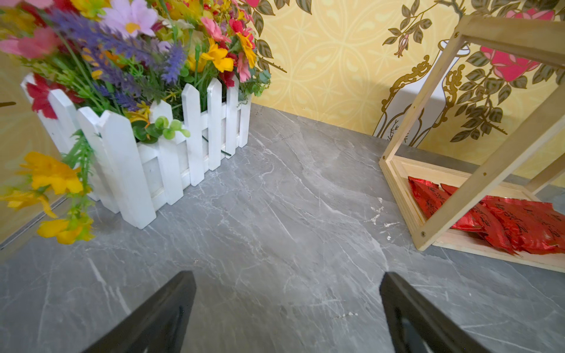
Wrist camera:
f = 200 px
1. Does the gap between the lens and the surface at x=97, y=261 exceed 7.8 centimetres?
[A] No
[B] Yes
B
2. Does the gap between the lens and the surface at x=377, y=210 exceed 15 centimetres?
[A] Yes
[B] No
A
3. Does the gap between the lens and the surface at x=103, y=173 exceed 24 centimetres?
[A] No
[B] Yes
A
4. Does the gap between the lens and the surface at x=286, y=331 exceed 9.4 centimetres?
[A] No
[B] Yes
B
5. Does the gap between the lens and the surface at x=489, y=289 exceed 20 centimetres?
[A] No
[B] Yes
B
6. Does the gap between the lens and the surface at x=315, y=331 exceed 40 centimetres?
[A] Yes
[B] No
B
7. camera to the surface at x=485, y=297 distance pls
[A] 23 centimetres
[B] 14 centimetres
A
